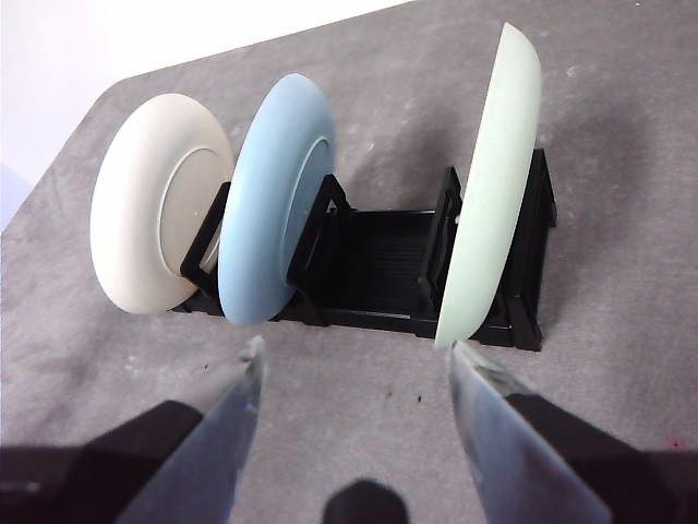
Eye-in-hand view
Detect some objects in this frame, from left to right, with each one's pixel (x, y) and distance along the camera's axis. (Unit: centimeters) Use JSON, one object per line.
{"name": "cream plate", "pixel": [160, 174], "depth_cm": 40.5}
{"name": "blue plate", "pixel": [287, 152], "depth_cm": 31.6}

